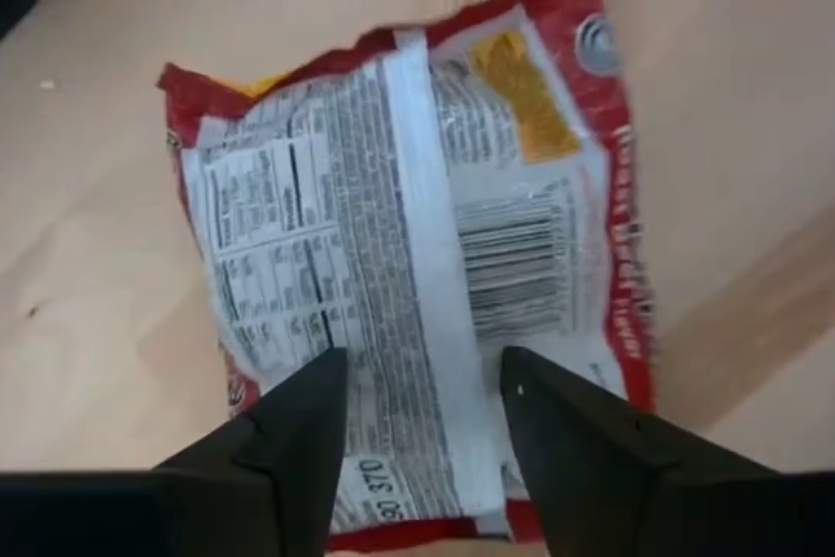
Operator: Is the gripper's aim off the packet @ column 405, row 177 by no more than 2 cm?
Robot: no
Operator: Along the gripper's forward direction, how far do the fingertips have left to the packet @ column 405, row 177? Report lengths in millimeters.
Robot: Approximately 19 mm.
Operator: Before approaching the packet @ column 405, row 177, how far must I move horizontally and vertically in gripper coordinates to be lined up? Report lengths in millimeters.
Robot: Left by 6 mm; up by 39 mm.
